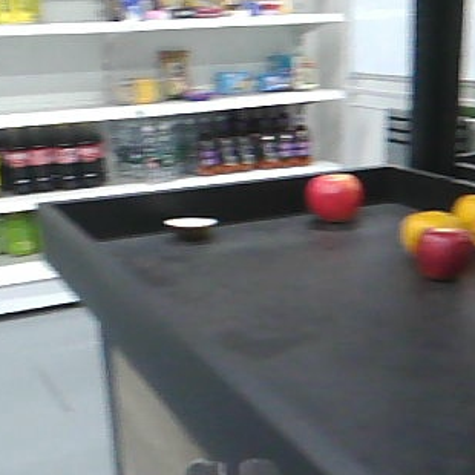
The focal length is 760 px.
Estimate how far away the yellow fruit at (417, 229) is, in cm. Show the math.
True size ~ 8.2 cm
Edge pixels: (400, 240), (448, 213)
Apparent size = sqrt((448 - 400)**2 + (240 - 213)**2) = 55 px
Distance from the camera = focal length * true size / apparent size = 760 * 8.2 / 55 = 113.3 cm
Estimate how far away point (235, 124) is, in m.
3.281
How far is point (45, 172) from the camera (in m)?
2.965
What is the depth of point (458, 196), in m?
1.374
